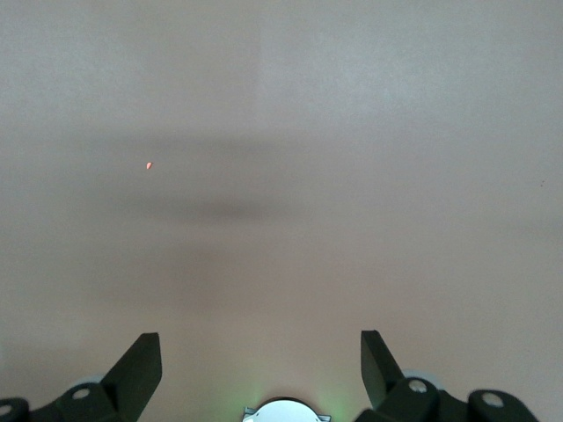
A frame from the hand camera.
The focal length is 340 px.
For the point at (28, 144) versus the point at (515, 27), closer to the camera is the point at (515, 27).
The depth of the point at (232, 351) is 67.8 cm.
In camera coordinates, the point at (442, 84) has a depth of 50.8 cm.
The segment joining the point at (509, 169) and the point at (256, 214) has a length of 41.8 cm.
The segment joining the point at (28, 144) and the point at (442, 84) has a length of 68.0 cm.
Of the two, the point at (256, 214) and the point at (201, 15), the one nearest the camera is the point at (201, 15).
